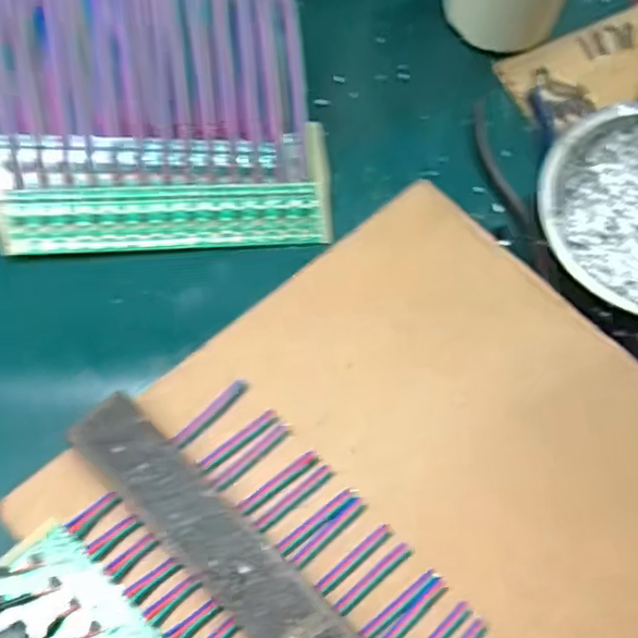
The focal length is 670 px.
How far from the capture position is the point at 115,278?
1.184ft

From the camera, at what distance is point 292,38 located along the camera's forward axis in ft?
1.270

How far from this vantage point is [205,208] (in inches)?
14.80

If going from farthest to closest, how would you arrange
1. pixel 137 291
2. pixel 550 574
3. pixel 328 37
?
1. pixel 328 37
2. pixel 137 291
3. pixel 550 574

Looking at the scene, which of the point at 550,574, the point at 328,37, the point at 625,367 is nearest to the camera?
the point at 550,574

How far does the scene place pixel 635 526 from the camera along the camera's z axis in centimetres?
28.0

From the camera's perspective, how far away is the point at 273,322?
0.315 metres

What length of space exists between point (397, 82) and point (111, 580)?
1.084 feet

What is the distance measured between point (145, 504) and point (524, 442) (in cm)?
16.9

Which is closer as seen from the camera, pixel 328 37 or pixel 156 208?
pixel 156 208

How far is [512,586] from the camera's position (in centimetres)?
26.4

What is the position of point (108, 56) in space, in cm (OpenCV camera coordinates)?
(-10.3, -12.5, 37.2)

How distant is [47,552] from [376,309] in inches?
7.02

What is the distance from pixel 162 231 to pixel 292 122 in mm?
90

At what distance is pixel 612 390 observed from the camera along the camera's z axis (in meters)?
0.307

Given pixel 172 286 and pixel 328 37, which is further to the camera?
pixel 328 37

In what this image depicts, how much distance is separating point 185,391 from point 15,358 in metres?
0.100

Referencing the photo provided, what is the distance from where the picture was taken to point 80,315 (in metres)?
0.349

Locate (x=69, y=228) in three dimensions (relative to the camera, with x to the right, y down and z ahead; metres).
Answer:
(-0.126, -0.042, 0.364)

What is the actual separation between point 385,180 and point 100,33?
161 millimetres

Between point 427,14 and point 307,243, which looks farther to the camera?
point 427,14

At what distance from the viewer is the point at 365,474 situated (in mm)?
285

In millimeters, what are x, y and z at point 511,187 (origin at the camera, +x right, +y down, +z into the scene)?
(112, -72, 402)
